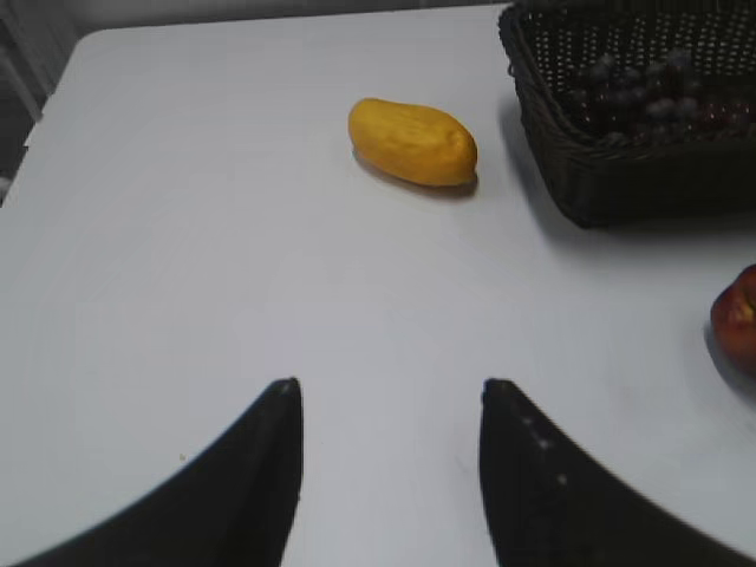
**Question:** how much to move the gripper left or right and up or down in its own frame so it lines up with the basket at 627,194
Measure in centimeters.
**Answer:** right: 17.2 cm, then down: 2.9 cm

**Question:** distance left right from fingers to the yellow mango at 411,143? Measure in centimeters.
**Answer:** right: 2.2 cm

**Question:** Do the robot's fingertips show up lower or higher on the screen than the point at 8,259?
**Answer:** lower

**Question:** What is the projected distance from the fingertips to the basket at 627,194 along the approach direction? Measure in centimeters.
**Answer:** 30.3 cm

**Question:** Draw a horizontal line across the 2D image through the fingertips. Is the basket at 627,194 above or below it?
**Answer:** above

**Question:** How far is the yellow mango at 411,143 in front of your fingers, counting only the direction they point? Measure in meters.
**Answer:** 0.363 m

